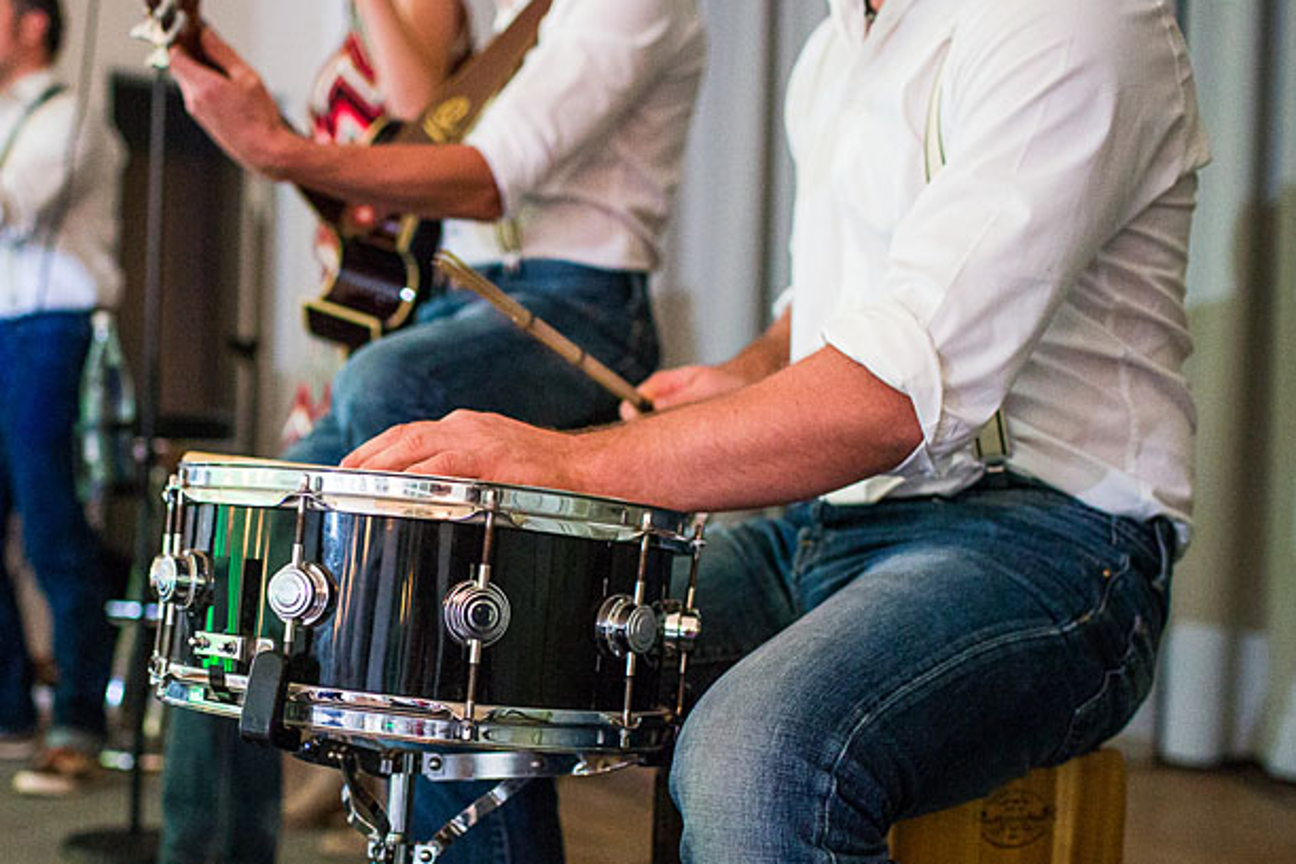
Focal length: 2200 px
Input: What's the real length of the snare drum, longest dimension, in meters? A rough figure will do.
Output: 0.4 m
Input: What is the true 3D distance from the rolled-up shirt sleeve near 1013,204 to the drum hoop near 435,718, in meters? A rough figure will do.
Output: 0.6 m
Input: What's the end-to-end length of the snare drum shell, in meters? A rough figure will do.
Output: 0.4 m
